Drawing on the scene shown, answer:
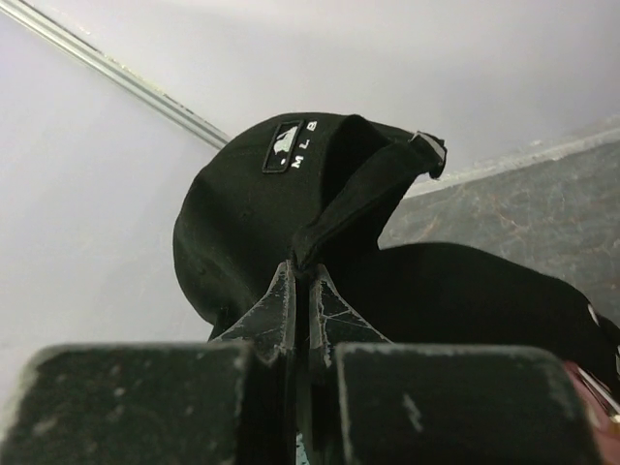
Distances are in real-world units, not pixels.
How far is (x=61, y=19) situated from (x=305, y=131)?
80.0cm

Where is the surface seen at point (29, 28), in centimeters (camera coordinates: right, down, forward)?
(-54.6, -40.0, 73.1)

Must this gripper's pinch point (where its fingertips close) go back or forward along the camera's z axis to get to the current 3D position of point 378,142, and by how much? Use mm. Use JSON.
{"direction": "forward", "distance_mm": 42}

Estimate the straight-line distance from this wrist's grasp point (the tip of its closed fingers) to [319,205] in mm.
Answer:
32

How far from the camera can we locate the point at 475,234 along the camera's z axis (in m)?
0.50

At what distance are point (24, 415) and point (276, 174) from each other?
16.2 cm

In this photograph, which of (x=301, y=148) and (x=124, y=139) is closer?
(x=301, y=148)

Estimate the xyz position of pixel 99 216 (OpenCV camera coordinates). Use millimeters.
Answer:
(-425, -35, 759)

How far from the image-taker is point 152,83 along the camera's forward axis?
0.79 m

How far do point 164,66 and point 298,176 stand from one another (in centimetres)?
66.2

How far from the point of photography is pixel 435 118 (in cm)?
49.7

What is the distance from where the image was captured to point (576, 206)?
394mm

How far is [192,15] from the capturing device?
534 mm

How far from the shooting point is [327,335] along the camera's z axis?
0.264 ft

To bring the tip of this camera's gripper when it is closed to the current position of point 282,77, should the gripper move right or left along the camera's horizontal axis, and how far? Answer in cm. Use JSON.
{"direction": "left", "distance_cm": 4.0}

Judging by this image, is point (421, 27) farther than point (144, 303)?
No

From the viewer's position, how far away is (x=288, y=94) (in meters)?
0.61

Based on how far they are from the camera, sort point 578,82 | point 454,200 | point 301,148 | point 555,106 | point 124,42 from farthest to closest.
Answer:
point 124,42 → point 454,200 → point 555,106 → point 578,82 → point 301,148

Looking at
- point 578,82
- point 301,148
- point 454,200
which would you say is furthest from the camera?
point 454,200

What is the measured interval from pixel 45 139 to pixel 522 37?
0.81 m

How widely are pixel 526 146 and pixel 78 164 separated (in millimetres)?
785

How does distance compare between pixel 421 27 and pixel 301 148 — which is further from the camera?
pixel 421 27

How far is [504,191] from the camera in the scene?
0.49 metres

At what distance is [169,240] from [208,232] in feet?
2.17

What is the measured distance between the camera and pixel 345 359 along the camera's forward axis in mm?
35

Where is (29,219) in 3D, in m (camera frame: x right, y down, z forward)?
(-0.529, -0.027, 0.706)

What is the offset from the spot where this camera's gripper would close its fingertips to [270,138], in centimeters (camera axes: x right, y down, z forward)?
(-1.9, -6.8, 5.2)
